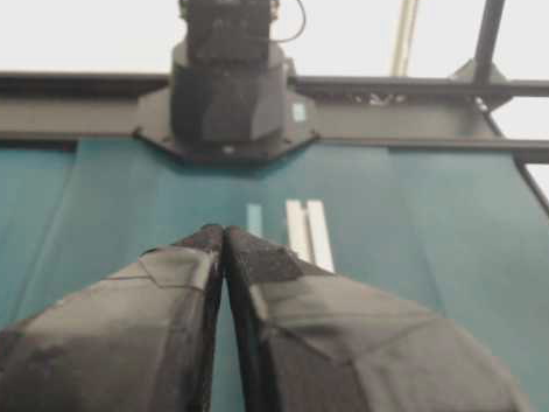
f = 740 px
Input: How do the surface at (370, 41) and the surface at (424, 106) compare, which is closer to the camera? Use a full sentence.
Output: In the depth comparison of the surface at (370, 41) and the surface at (424, 106), the closer one is the surface at (424, 106).
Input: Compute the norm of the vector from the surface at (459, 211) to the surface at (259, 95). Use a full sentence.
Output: Measured in 3D, the distance from the surface at (459, 211) to the surface at (259, 95) is 23.1 centimeters.
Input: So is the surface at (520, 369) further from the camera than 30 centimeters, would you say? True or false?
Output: true
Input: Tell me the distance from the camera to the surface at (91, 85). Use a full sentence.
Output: The range from the camera to the surface at (91, 85) is 88.8 centimeters.
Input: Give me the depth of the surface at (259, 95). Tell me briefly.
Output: The surface at (259, 95) sits 75.5 centimeters from the camera.
